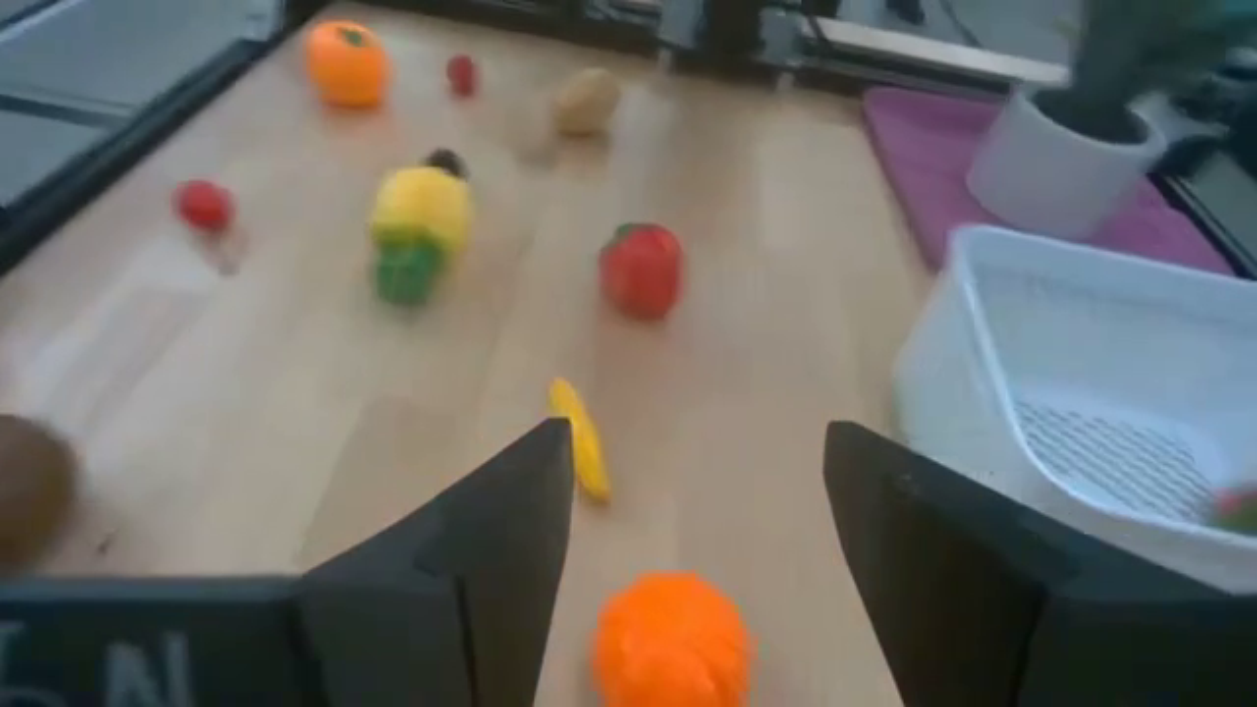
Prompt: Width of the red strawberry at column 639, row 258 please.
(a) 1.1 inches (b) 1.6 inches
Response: b

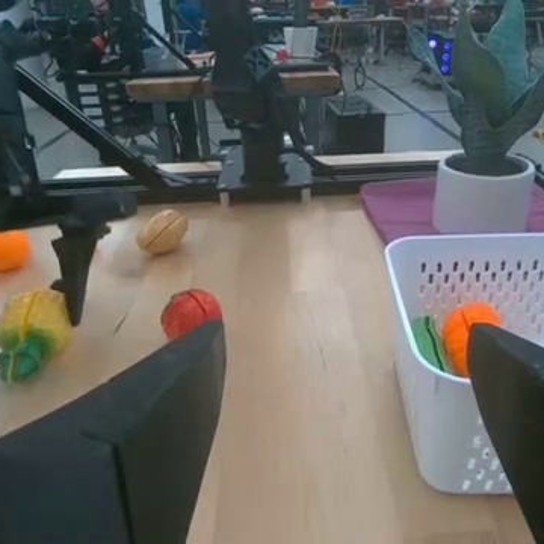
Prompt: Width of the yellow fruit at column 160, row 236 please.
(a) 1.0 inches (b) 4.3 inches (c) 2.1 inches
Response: c

